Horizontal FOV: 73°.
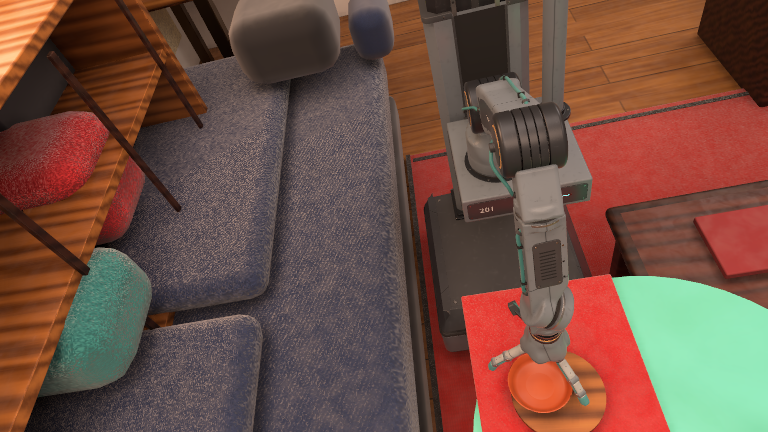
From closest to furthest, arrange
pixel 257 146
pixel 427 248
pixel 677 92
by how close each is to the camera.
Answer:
pixel 257 146 → pixel 427 248 → pixel 677 92

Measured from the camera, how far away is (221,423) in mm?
1065

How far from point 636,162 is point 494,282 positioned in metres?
0.884

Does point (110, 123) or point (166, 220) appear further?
point (166, 220)

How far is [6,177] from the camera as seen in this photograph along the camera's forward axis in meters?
1.209

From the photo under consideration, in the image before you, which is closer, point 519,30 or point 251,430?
point 251,430

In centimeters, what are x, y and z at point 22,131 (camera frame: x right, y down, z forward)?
(-91.0, -21.3, 130.5)

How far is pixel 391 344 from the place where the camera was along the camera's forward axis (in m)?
1.215

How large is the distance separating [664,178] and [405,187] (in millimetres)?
959

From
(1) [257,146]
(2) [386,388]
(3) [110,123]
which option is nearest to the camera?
(2) [386,388]

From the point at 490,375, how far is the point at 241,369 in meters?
0.552

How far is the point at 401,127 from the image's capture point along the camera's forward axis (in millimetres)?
2453

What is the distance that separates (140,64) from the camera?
155.6 centimetres

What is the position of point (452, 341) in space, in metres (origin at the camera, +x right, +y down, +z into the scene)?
(0.210, 0.384, 1.586)

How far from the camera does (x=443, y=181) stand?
84.85 inches

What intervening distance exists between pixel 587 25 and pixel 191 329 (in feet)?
7.797

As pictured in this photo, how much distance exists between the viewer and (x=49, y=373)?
40.15 inches

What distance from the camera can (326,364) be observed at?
1.203 metres

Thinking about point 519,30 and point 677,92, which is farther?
point 677,92

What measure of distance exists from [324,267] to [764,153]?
1.665 metres

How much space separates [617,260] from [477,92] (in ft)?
2.612

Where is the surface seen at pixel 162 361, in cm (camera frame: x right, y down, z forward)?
(-50.8, 33.4, 118.9)

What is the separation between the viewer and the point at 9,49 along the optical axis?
1038 mm
